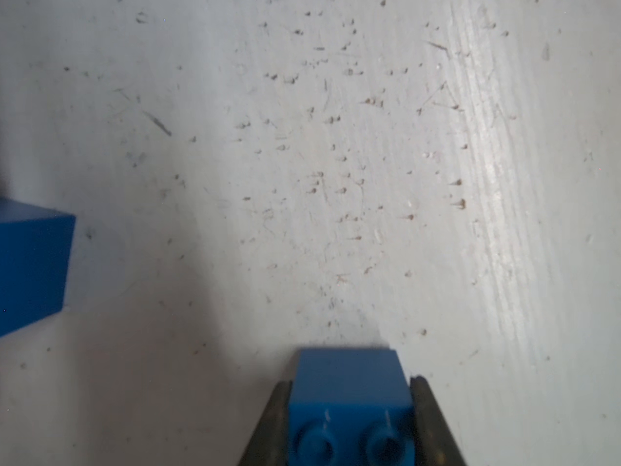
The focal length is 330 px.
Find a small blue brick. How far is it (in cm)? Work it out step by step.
Position in the image: (351, 415)
Endpoints: (288, 409), (413, 409)
Span in pixels = 413 - 288 = 125 px
Physical span: about 2.9 cm
Depth = focal length * physical span / span in pixels = 330 * 2.9 / 125 = 7.7 cm
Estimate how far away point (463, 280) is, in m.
0.110
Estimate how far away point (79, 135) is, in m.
0.109
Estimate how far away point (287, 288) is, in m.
0.111
